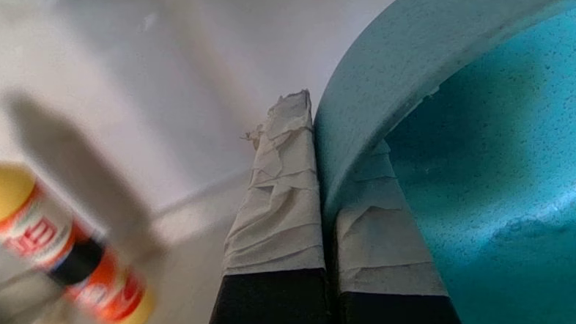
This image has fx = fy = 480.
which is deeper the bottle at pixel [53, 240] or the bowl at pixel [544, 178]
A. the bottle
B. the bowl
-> A
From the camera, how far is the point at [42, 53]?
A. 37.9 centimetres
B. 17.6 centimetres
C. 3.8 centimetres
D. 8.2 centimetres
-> A
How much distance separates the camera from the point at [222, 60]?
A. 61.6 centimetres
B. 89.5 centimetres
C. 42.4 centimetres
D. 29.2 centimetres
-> C
